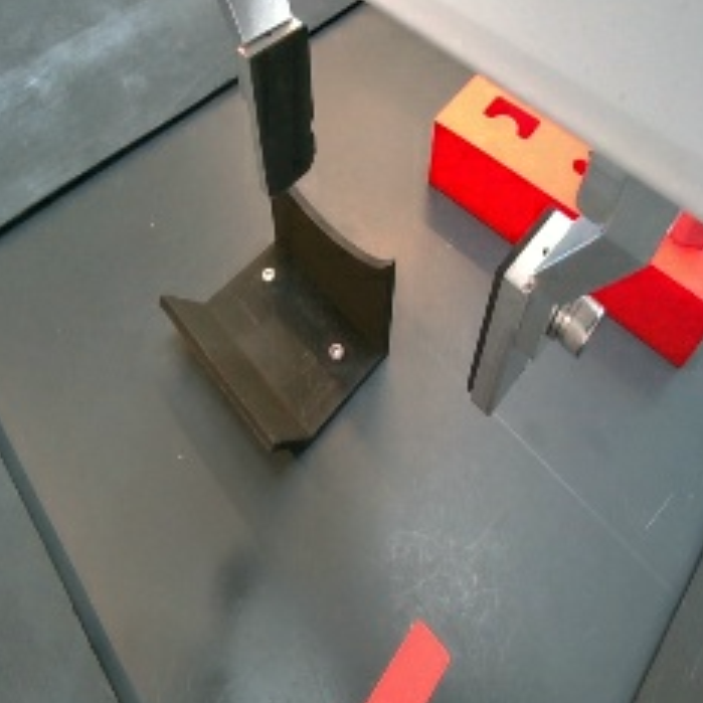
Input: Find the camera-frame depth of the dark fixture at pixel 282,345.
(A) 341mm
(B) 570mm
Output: A
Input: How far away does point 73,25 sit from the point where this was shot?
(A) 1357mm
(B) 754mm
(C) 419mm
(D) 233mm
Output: C
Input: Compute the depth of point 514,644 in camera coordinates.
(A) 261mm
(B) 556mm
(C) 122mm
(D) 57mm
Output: A
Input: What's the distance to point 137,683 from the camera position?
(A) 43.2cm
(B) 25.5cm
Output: B
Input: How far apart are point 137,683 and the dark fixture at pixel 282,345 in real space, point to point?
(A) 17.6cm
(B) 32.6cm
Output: A
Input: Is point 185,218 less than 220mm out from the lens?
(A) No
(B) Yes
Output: A
